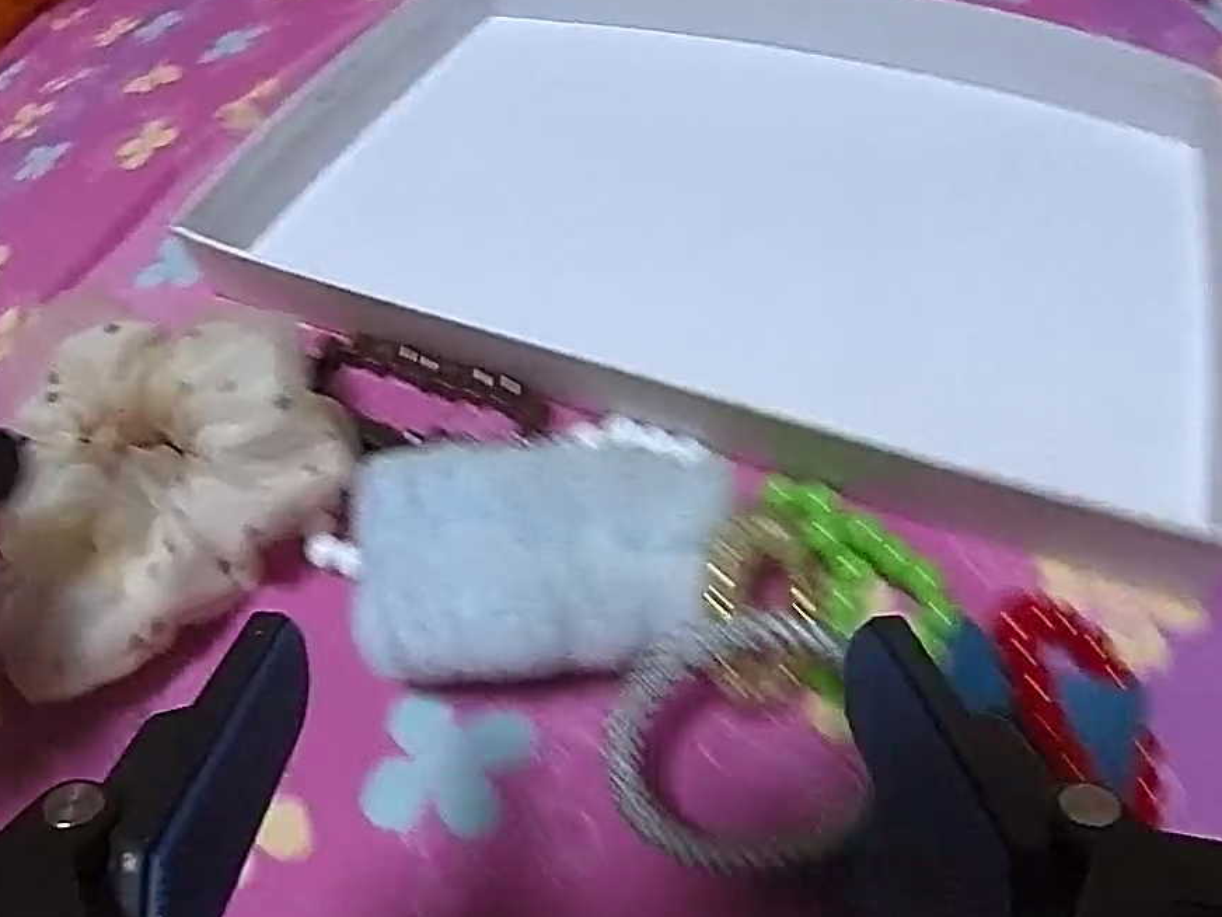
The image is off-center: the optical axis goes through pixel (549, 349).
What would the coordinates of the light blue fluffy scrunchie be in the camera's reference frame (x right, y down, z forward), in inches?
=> -0.4, 1.2, 6.6
